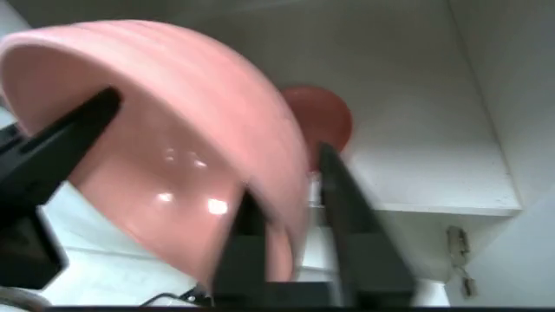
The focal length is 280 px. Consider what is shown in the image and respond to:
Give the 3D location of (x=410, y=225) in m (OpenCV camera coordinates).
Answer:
(0.246, 0.123, 0.524)

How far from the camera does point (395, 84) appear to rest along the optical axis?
37.8 cm

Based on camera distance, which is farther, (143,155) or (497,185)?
(497,185)

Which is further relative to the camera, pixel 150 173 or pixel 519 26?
pixel 519 26

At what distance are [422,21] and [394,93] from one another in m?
0.16

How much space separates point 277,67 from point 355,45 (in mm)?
127

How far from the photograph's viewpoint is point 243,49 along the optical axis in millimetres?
514

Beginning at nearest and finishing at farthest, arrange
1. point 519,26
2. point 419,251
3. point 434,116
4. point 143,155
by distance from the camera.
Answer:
point 143,155 → point 519,26 → point 434,116 → point 419,251

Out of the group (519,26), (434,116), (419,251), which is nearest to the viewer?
(519,26)

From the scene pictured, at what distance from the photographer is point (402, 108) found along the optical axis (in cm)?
35.4

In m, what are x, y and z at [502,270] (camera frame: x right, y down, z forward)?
(0.243, 0.120, 0.306)

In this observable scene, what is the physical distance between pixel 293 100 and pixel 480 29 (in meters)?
0.24

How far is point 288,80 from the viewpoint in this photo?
44.1 centimetres

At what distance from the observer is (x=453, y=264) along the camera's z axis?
0.43 metres

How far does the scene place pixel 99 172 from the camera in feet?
0.49

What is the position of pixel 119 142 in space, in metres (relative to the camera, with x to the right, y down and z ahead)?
(-0.083, -0.009, 0.148)

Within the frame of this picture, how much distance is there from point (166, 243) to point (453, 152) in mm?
301

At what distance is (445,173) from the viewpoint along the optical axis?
0.977ft

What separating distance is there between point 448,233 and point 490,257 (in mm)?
110

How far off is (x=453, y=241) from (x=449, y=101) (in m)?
0.21

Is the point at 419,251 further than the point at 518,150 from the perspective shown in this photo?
Yes

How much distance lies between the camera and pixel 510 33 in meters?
0.28

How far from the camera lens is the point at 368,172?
1.054 ft
